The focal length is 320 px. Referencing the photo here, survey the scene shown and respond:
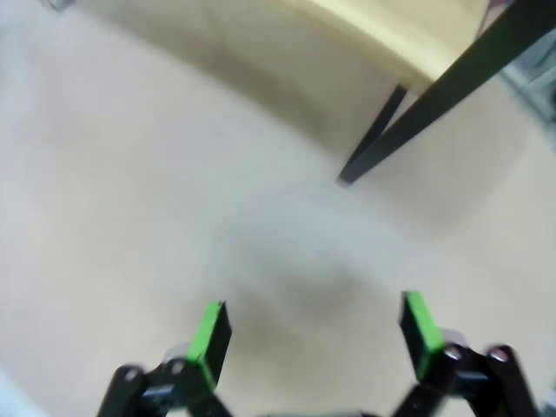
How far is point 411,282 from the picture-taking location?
0.221 m

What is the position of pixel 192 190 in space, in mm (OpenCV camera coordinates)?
(-59, -20, 226)

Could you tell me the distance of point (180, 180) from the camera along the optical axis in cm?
22.6

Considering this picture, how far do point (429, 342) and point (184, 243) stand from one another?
0.577 ft

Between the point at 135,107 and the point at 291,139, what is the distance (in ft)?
0.425

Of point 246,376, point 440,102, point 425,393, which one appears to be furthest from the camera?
point 246,376

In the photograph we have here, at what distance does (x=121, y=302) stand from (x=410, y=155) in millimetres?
252

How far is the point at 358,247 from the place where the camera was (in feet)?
0.732

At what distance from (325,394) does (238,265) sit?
0.122m

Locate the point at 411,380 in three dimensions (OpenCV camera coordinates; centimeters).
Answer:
(11.2, 13.2, 21.7)

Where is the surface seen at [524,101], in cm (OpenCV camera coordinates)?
(25.6, -11.9, 23.3)

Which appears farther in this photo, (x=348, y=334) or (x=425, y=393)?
(x=348, y=334)

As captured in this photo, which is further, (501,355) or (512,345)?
(512,345)

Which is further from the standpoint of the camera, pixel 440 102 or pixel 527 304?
pixel 527 304

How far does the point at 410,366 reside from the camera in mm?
217

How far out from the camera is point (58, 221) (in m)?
0.224

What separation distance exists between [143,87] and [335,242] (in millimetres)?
197

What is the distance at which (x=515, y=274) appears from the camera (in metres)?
0.222

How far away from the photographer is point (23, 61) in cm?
23.6

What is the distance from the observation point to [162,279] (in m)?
0.221

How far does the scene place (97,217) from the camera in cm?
22.4

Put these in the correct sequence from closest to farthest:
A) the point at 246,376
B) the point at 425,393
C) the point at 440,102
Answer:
the point at 425,393 < the point at 440,102 < the point at 246,376

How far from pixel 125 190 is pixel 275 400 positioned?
0.198 meters
